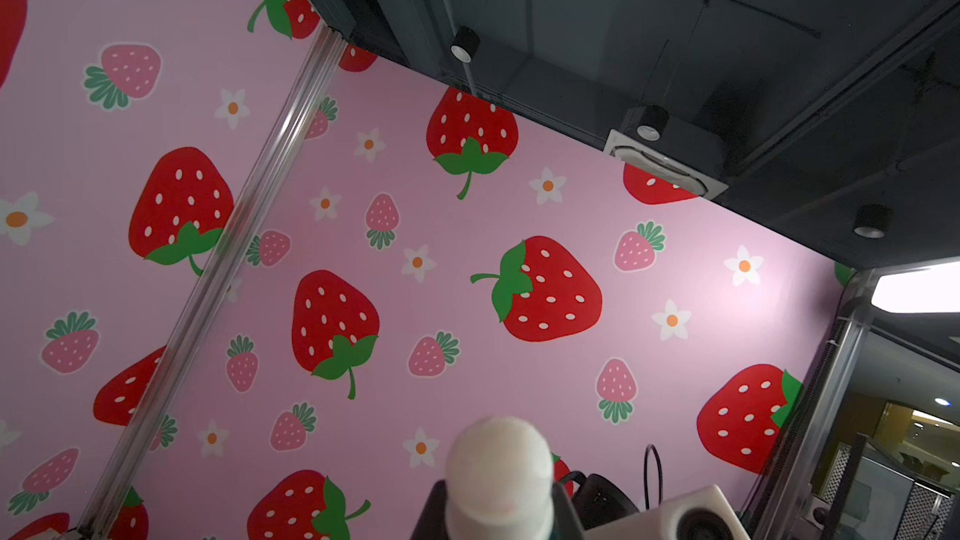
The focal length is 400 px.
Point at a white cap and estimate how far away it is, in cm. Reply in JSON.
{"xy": [501, 470], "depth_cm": 6.6}
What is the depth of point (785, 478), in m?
0.60
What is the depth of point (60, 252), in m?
0.53
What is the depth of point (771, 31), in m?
2.32
